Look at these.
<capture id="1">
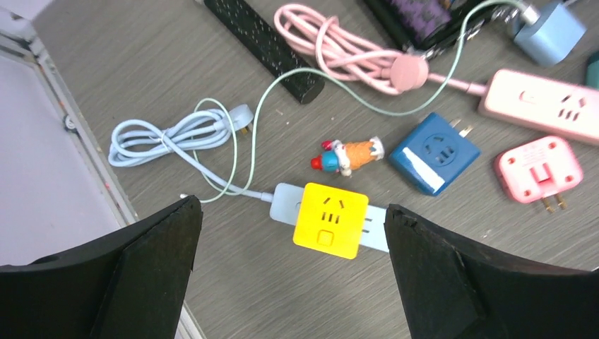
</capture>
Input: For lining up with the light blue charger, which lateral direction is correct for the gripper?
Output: Right.
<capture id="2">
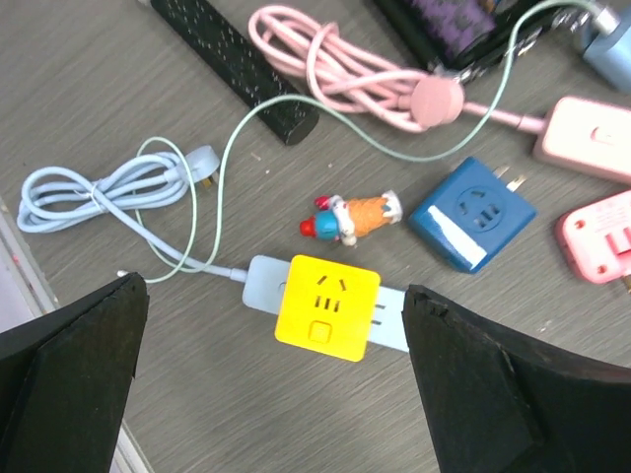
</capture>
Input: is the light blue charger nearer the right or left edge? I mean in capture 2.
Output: Right.
